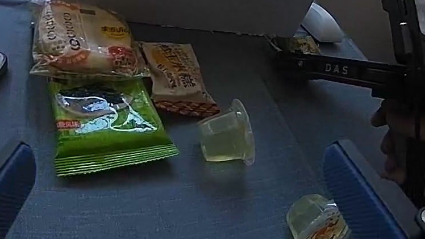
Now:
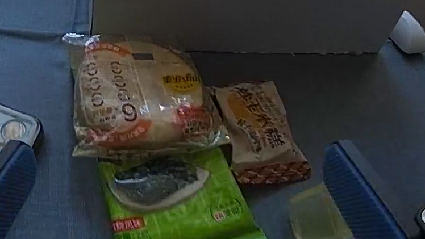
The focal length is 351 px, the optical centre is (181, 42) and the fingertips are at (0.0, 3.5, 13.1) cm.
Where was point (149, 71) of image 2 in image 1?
[91, 22]
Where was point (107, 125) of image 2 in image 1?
[58, 52]
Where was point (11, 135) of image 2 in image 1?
out of view
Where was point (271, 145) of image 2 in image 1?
[184, 85]
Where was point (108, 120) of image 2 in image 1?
[58, 48]
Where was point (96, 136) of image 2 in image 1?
[48, 59]
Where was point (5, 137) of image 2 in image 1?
out of view
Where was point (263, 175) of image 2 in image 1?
[177, 107]
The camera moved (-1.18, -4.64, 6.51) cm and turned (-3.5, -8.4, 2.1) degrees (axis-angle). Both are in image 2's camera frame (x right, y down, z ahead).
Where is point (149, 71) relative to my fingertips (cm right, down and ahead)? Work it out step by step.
In image 1: (91, 22)
Lens distortion: small
Corrected for the turn = (91, 22) rotated by (3.5, 8.4, -2.1) degrees = (143, 3)
Disparity in y = 3 − 71 = -68 px
Pixels from centre = 3 − 42 = -39 px
Depth = (focal length × move down − pixels from centre × move ahead) / disparity = (351 × (-4.64) − (-39) × 6.51) / (-68) = (-1628.64 − (-253.89)) / (-68) = -1374.75 / (-68) = 20.2 cm
Right of the camera = (x − centre x) × depth / focal length = (149 − 181) × 20.2 / 351 = -1.8 cm
Down from the camera = (y − centre y) × depth / focal length = (71 − 42) × 20.2 / 351 = 1.7 cm
From the fingertips = (right, down, depth) − fingertips = (-1.8, 1.7, 20.2) − (0.0, 3.5, 13.1) = (-1.8, -1.8, 7.1) cm
Between the fingers? no
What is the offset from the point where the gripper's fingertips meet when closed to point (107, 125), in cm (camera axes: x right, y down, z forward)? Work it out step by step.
In image 1: (58, 52)
Lens distortion: small
Corrected for the turn = (58, 52) rotated by (3.5, 8.4, -2.1) degrees = (113, 34)
Disparity in y = 34 − 125 = -91 px
Pixels from centre = 34 − 42 = -8 px
Depth = (focal length × move down − pixels from centre × move ahead) / disparity = (351 × (-4.64) − (-8) × 6.51) / (-91) = (-1628.64 − (-52.08)) / (-91) = -1576.56 / (-91) = 17.3 cm
Right of the camera ≈ -3.8 cm
Down from the camera ≈ 4.3 cm
From the fingertips = (right, down, depth) − fingertips = (-3.8, 4.3, 17.3) − (0.0, 3.5, 13.1) = (-3.8, 0.8, 4.2) cm
Between the fingers? no
